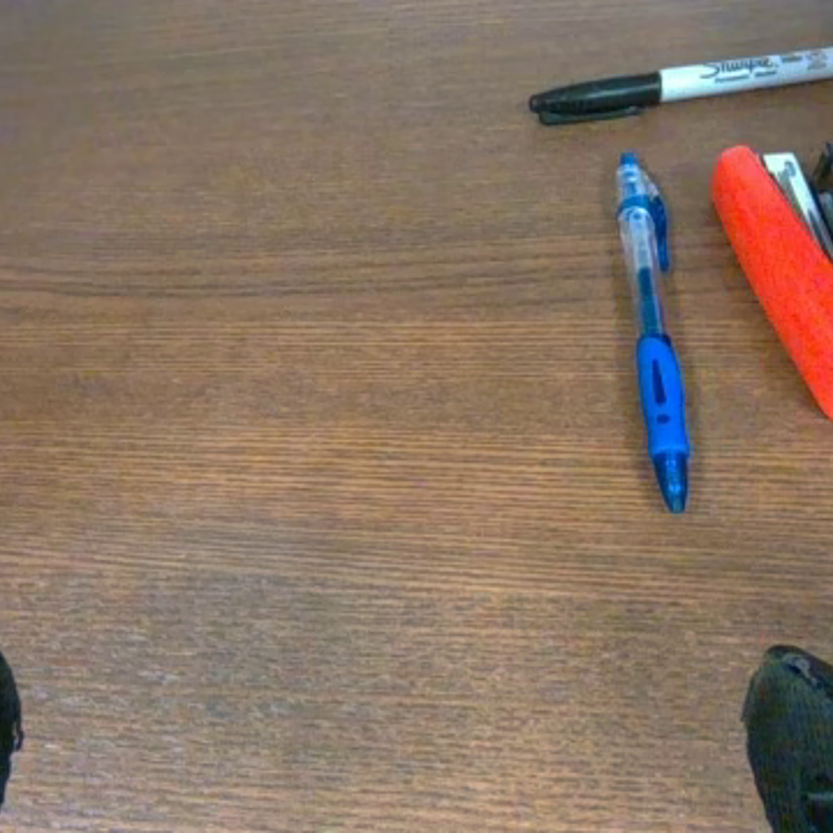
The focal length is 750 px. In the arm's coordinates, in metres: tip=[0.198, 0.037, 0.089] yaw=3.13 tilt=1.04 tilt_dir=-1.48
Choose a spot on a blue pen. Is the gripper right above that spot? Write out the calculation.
Blue pen: at (644, 209)
Where the gripper would land: (453, 789)
Gap right in the picture ≈ 0.074 m
Gap up in the picture ≈ 0.180 m
Picture right, in the arm's axes = (cos(yaw), sin(yaw)) = (cos(3.13), sin(3.13)) = (-1.000, 0.012)
Picture up, in the arm's axes = (-sin(yaw), cos(yaw)) = (-0.012, -1.000)
Move = gap right × picture right + gap up × picture up = 0.074 × (-1.000, 0.012) + 0.180 × (-0.012, -1.000) = (-0.076, -0.179) m
Goal = tip + move = (0.198, 0.037) + (-0.076, -0.179) = (0.122, -0.142) m
Length of the move = √((-0.076)² + (-0.179)²) = 0.194 m
Lined up (within 0.02 m)? 0.194 ≥ 0.02, so no
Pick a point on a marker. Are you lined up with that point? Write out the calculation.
Marker: at (598, 100)
Where the gripper would land: (453, 789)
Gap right in the picture ≈ 0.067 m
Gap up in the picture ≈ 0.246 m
Picture right, in the arm's axes = (cos(yaw), sin(yaw)) = (cos(3.13), sin(3.13)) = (-1.000, 0.012)
Picture up, in the arm's axes = (-sin(yaw), cos(yaw)) = (-0.012, -1.000)
Move = gap right × picture right + gap up × picture up = 0.067 × (-1.000, 0.012) + 0.246 × (-0.012, -1.000) = (-0.070, -0.245) m
Goal = tip + move = (0.198, 0.037) + (-0.070, -0.245) = (0.128, -0.208) m
Length of the move = √((-0.070)² + (-0.245)²) = 0.255 m
Lined up (within 0.02 m)? 0.255 ≥ 0.02, so no
